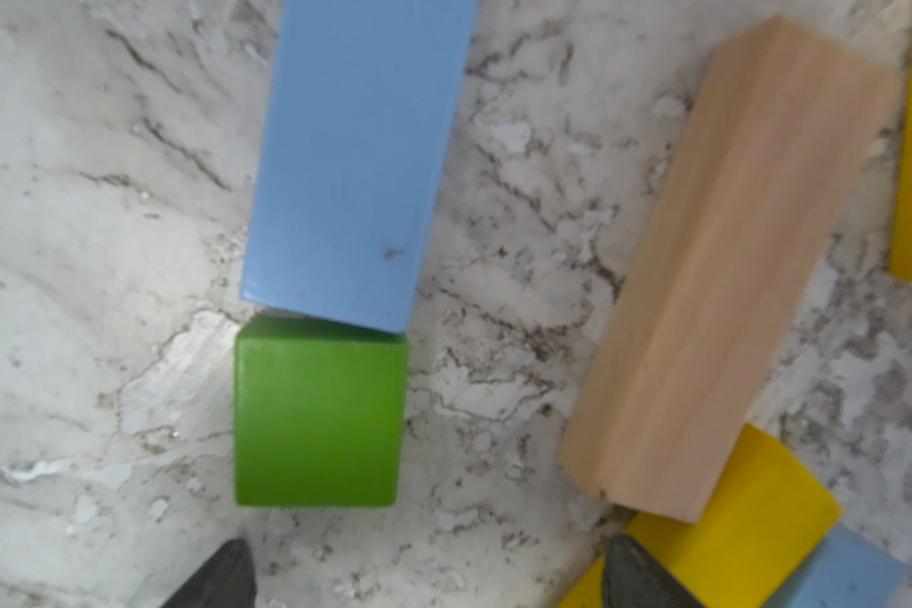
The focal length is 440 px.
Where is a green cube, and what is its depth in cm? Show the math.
Pixel: (318, 412)
Edges: (233, 409), (403, 414)
Size in pixels = √((403 − 233)² + (414 − 409)²) = 170 px
Physical size ≈ 3.0 cm
Depth = focal length × physical size / size in pixels = 440 × 3.0 / 170 = 7.8 cm
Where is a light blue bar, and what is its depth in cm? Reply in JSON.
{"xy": [365, 126], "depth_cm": 6.9}
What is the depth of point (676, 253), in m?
0.083
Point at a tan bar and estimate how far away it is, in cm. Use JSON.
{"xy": [728, 267], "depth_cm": 8.3}
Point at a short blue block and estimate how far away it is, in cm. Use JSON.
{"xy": [831, 599], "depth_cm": 10.5}
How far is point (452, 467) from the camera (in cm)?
10.1
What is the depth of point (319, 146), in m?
0.069
